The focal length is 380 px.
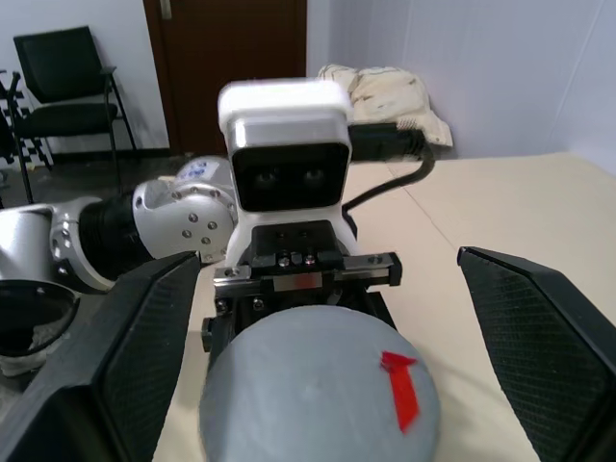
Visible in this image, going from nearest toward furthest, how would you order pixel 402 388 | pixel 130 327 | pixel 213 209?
pixel 130 327, pixel 402 388, pixel 213 209

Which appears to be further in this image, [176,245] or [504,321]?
[176,245]

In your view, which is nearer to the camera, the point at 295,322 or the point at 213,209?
the point at 295,322

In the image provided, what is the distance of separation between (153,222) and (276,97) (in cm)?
13.9

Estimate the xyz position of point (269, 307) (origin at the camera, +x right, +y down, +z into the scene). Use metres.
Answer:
(-0.013, 0.031, 0.154)

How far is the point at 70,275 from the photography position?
24.7 centimetres

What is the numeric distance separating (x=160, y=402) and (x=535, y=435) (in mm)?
71

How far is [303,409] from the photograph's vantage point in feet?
0.26

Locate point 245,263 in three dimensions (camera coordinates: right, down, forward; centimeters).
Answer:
(-2.5, 1.5, 16.8)

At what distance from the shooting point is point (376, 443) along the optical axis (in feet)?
0.25

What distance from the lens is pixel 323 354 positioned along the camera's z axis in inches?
3.57

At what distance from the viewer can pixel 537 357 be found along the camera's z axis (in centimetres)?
7.1

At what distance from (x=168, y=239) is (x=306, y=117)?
145 mm

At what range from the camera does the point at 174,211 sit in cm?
23.4

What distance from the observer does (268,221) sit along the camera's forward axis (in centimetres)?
16.5

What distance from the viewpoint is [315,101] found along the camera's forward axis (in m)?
0.13

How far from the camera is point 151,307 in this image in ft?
0.23

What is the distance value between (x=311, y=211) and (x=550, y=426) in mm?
113

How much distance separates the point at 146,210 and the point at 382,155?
0.15 metres

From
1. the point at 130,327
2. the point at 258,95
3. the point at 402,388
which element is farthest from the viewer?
the point at 258,95

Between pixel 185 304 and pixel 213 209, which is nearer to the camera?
pixel 185 304

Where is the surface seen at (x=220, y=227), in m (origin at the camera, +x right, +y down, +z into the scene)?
(-0.052, -0.001, 0.240)

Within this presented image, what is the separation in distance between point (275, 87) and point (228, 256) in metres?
0.08
